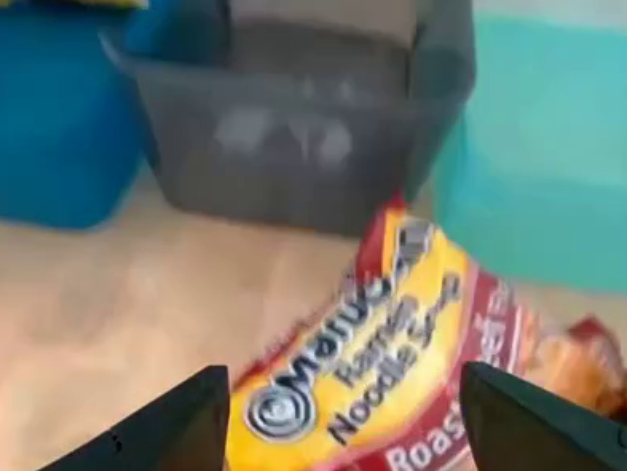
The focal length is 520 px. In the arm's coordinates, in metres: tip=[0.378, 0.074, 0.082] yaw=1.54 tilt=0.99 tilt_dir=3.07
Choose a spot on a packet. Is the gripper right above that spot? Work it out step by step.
Packet: at (372, 385)
Going straight down, the gripper lands at: (317, 461)
Gap right in the image ≈ 0.016 m
Gap up in the image ≈ 0.022 m
Image right, in the arm's axes = (cos(yaw), sin(yaw)) = (cos(1.54), sin(1.54)) = (0.031, 1.000)
Image up, in the arm's axes = (-sin(yaw), cos(yaw)) = (-1.000, 0.031)
Move = gap right * image right + gap up * image up = 0.016 * (0.031, 1.000) + 0.022 * (-1.000, 0.031) = (-0.022, 0.017) m
New position = tip + move = (0.378, 0.074) + (-0.022, 0.017) = (0.356, 0.091) m
Length of the move = sqrt((-0.022)^2 + 0.017^2) = 0.028 m
Lined up (within 0.02 m)? 0.028 >= 0.02, so no
